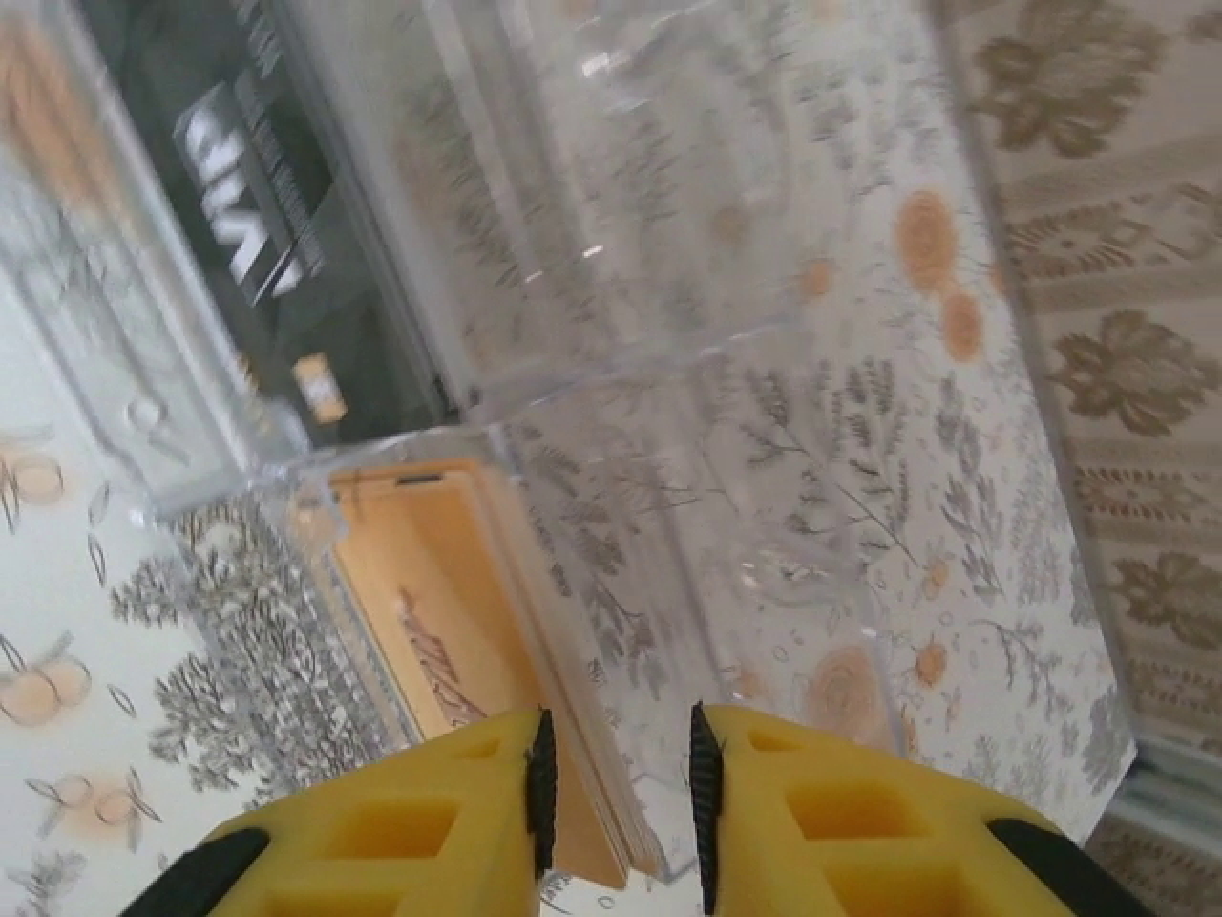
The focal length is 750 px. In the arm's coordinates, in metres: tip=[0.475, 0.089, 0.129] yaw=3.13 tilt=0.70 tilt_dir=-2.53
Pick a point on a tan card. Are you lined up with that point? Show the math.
Tan card: at (430, 612)
Where the gripper would land, going straight down: (479, 653)
Error right in the image ≈ -0.004 m
Error up in the image ≈ 0.006 m
Image right, in the arm's axes = (cos(yaw), sin(yaw)) = (cos(3.13), sin(3.13)) = (-1.000, 0.012)
Image up, in the arm's axes = (-sin(yaw), cos(yaw)) = (-0.012, -1.000)
Move = error right * image right + error up * image up = -0.004 * (-1.000, 0.012) + 0.006 * (-0.012, -1.000) = (0.004, -0.006) m
Target = tip + move = (0.475, 0.089) + (0.004, -0.006) = (0.479, 0.083) m
Length of the move = sqrt(0.004^2 + (-0.006)^2) = 0.007 m
Lined up (within 0.02 m)? 0.007 < 0.02, so yes
